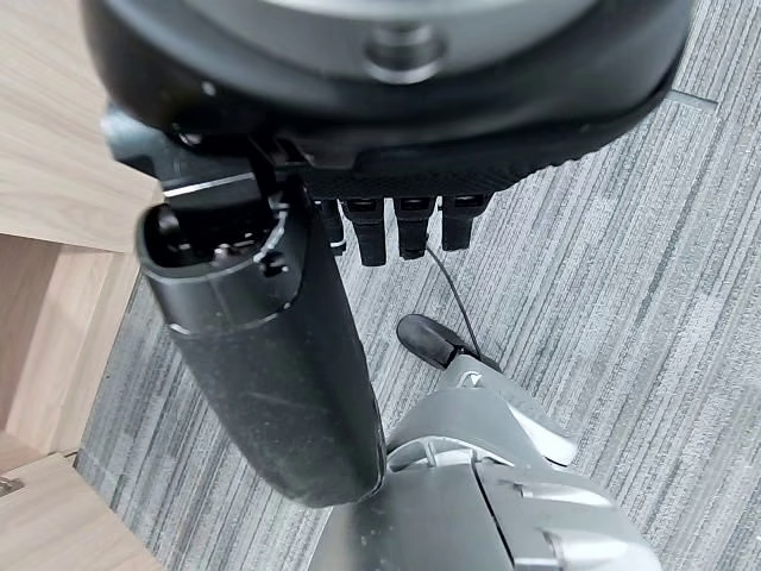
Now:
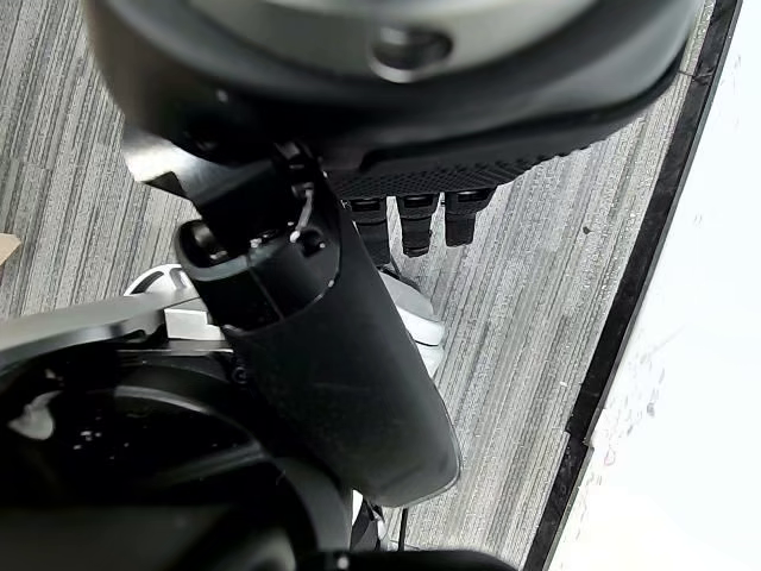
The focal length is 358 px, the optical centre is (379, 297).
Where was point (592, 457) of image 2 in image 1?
out of view
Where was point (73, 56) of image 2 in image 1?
hidden
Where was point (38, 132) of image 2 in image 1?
hidden
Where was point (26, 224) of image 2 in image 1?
hidden
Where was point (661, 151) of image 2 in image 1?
out of view
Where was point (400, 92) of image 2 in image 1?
on the gripper
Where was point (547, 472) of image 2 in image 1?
out of view
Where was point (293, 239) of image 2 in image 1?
moved
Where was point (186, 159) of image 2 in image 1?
moved
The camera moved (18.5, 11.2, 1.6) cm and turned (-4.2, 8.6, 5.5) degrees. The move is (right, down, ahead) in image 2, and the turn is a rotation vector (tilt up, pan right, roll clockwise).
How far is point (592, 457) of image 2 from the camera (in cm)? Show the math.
Same point in image 1: out of view, so can't triangulate
Estimated depth ≈ 51.8 cm
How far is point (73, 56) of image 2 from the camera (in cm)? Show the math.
Same point in image 1: hidden, so can't triangulate
Estimated depth ≈ 51.0 cm
